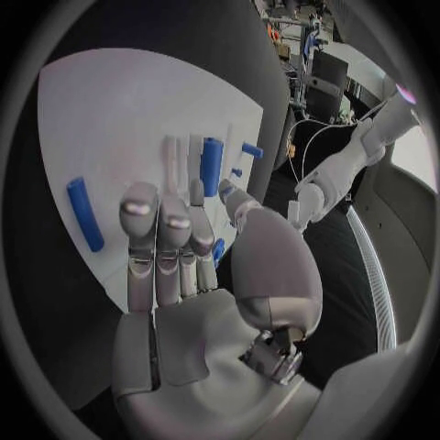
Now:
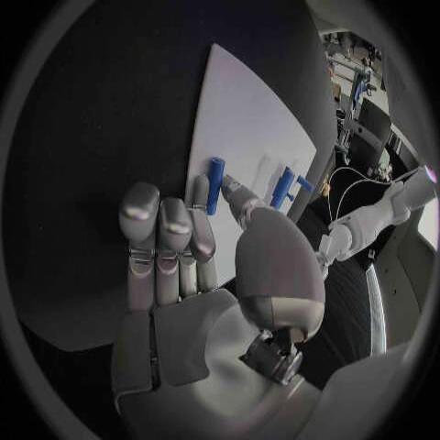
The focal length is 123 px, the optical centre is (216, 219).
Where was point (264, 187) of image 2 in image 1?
[189, 176]
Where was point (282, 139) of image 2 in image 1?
[195, 107]
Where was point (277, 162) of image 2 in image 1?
[197, 139]
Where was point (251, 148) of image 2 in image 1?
[138, 140]
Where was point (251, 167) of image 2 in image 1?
[150, 162]
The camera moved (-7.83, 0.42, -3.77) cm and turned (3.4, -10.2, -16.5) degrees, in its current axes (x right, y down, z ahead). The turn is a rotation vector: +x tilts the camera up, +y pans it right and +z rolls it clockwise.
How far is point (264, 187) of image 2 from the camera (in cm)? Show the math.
Match in image 1: (189, 176)
Lens distortion: too large to triangulate
Depth by eye: about 20.1 cm
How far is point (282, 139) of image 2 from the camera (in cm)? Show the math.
Match in image 1: (195, 107)
Lens distortion: too large to triangulate
Depth by eye: about 16.2 cm
